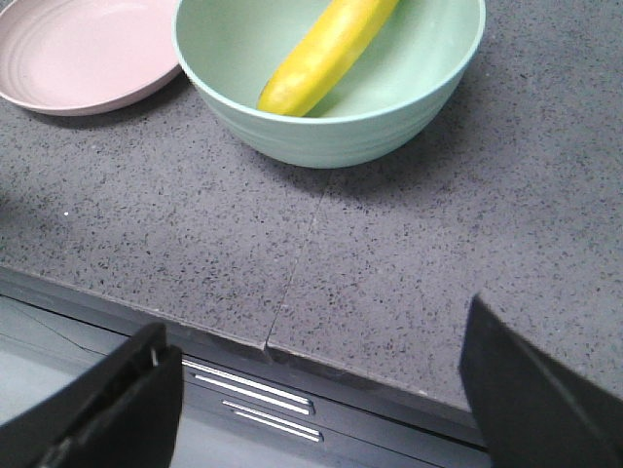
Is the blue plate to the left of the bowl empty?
The plate there is pink, not blue.
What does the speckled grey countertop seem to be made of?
It seems to be made of stone or a stone-like material.
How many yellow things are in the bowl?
There is one yellow thing in the bowl.
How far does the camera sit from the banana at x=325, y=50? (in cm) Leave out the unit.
33.9
